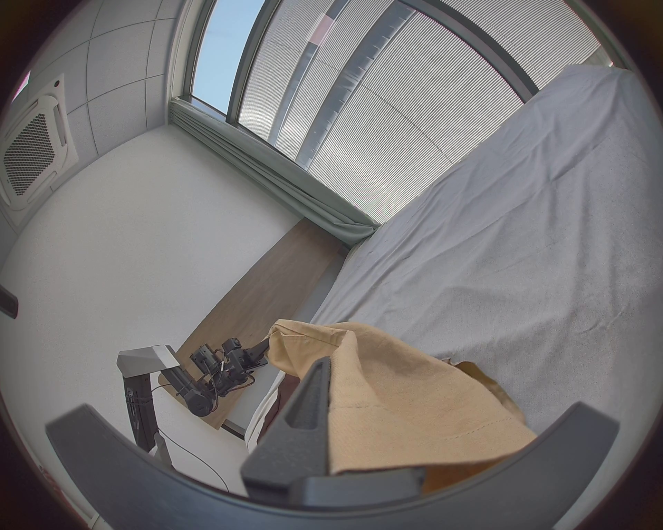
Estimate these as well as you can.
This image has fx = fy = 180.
(1) More than 27 in between the camera and the spot at (169, 211)? Yes or no?
Solution: yes
(2) Need depth of the spot at (278, 247) from the camera.
Solution: 47.9 in
(3) Give the depth of the spot at (280, 292) relative to the camera.
Solution: 42.4 in
